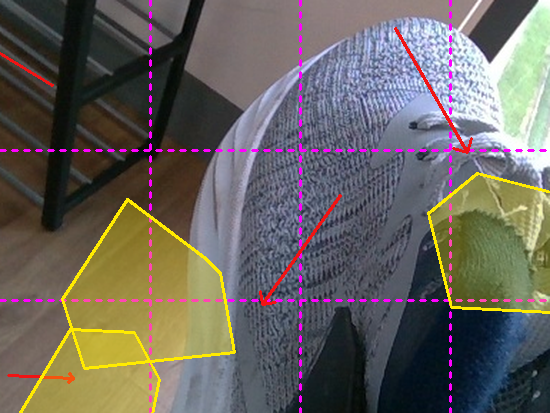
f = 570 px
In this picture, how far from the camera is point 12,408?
about 62.4 centimetres
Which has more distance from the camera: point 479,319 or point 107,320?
point 107,320
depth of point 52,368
about 66.5 centimetres
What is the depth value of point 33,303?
about 70.4 centimetres
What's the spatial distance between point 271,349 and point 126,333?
about 64.7 centimetres
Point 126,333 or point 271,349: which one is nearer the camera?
point 271,349
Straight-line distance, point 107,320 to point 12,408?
about 14.1 centimetres
